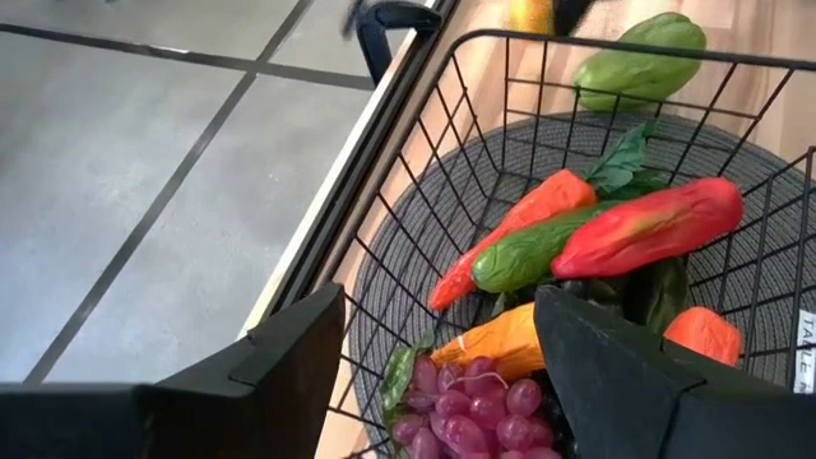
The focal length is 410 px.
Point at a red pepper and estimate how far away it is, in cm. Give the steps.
Position in the image: (653, 228)
Endpoints: (553, 260), (741, 200)
Size in the image = √((741 - 553)² + (260 - 200)²) = 197 px
Actual size ≈ 11.8 cm
Distance from the camera = focal length × actual size / size in the image = 410 × 11.8 / 197 = 24.6 cm
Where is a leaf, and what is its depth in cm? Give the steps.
Position in the image: (610, 176)
Endpoints: (615, 146), (640, 169)
Size in the image = √((640 - 615)² + (169 - 146)²) = 34 px
Actual size ≈ 2.4 cm
Distance from the camera = focal length × actual size / size in the image = 410 × 2.4 / 34 = 28.9 cm
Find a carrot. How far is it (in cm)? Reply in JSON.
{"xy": [698, 330], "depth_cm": 21.2}
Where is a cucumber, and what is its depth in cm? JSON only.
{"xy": [511, 265], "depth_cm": 25.6}
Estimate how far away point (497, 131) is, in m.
0.381
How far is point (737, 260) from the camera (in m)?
0.287
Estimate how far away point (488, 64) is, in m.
0.430
